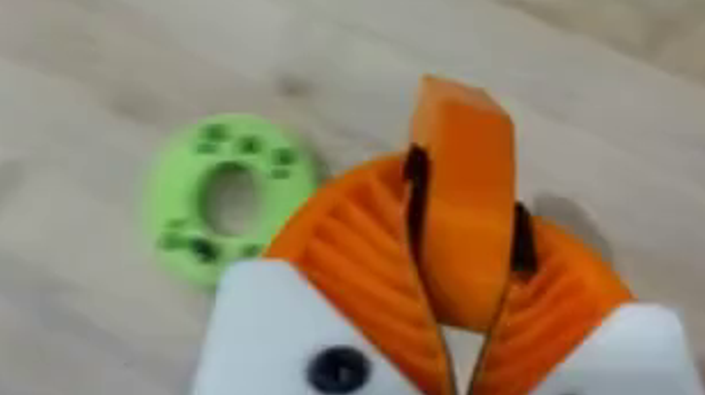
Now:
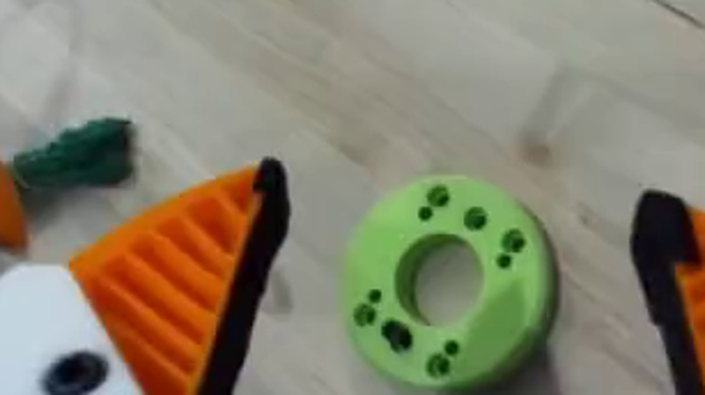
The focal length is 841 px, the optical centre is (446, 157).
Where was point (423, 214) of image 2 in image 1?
[204, 149]
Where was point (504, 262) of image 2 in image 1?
[279, 175]
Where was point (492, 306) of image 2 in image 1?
[273, 209]
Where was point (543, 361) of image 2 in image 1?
hidden
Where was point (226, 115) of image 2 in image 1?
[0, 100]
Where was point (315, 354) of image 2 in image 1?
[128, 287]
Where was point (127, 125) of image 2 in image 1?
out of view
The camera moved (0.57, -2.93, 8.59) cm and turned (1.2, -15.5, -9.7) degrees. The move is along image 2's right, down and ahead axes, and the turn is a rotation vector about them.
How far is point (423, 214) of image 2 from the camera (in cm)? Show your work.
In image 1: (204, 149)
Lens distortion: small
With the camera's turn undone = (204, 149) rotated by (-1.2, 15.5, 9.7) degrees = (440, 146)
Disparity in y = 146 − 214 = -68 px
Pixels from centre = 146 − 157 = -11 px
Depth = (focal length × move down − pixels from centre × move ahead) ÷ disparity = (841 × (-2.93) − (-11) × 8.59) ÷ (-68) = (-2464.13 − (-94.49)) ÷ (-68) = -2369.64 ÷ (-68) = 34.8 cm
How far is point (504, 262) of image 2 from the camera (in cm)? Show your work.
In image 1: (279, 175)
Lens distortion: small
With the camera's turn undone = (279, 175) rotated by (-1.2, 15.5, 9.7) degrees = (506, 183)
Disparity in y = 183 − 262 = -79 px
Pixels from centre = 183 − 157 = 26 px
Depth = (focal length × move down − pixels from centre × move ahead) ÷ disparity = (841 × (-2.93) − 26 × 8.59) ÷ (-79) = (-2464.13 − 223.34) ÷ (-79) = -2687.47 ÷ (-79) = 34.0 cm
